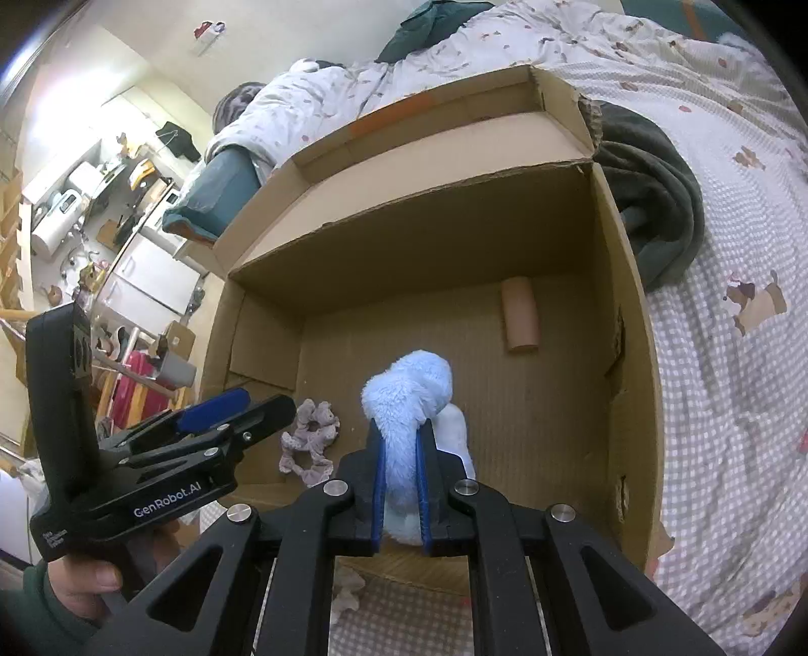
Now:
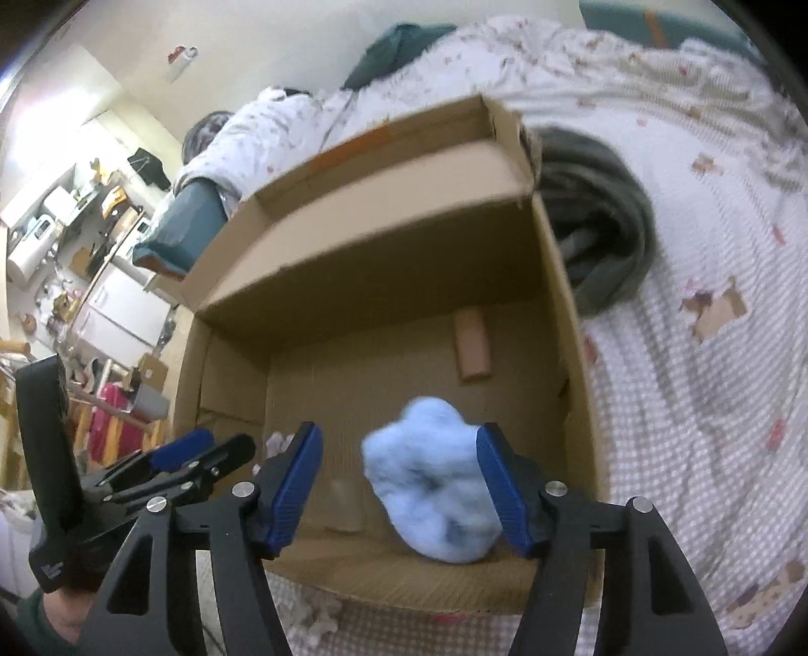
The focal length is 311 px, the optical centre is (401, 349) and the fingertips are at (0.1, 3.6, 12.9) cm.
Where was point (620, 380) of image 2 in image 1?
[665, 364]
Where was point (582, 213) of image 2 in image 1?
[631, 191]
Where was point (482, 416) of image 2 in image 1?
[526, 390]
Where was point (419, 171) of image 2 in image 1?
[466, 139]
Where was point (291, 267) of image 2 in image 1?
[334, 225]
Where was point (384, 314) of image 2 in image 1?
[428, 280]
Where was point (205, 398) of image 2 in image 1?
[235, 361]
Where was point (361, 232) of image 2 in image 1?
[407, 194]
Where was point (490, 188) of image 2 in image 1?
[544, 155]
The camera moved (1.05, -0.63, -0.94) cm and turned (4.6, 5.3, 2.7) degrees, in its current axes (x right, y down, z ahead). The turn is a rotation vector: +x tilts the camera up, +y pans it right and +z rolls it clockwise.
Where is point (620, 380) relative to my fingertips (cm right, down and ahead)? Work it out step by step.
In image 1: (665, 364)
Lens distortion: too large to triangulate
Depth by eye ~ 17.6 cm
Right of the camera ~ 15.2 cm
Down from the camera ~ 2.1 cm
From the fingertips = (right, down, depth) - fingertips = (15.2, 2.1, 17.6) - (0.1, 3.6, 12.9) = (15.1, -1.5, 4.7) cm
Between the fingers? no
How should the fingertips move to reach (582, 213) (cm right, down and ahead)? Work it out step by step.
In image 1: (631, 191)
Lens distortion: too large to triangulate
Depth by eye ~ 19.0 cm
Right of the camera ~ 13.7 cm
Down from the camera ~ -10.3 cm
From the fingertips = (right, down, depth) - fingertips = (13.7, -10.3, 19.0) - (0.1, 3.6, 12.9) = (13.6, -13.9, 6.1) cm
Between the fingers? no
